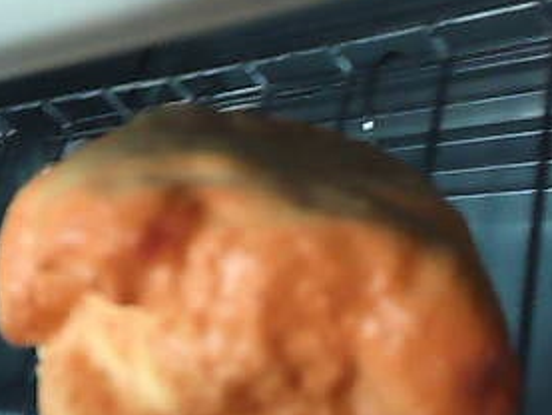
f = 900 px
Input: how far away is the bread @ (254, 388) from the camera in this shot
If something is missing from the image, reply "can't see it".
Output: 7.5 centimeters.
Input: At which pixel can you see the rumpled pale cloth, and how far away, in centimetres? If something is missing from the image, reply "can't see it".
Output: can't see it
Input: How far apart, point to point, are point (433, 386) and point (357, 216)?
Output: 1.6 centimeters.
Input: I need to know: is point (539, 316) nearer the camera than point (118, 256) is?
Output: No.
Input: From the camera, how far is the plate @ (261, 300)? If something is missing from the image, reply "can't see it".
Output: can't see it
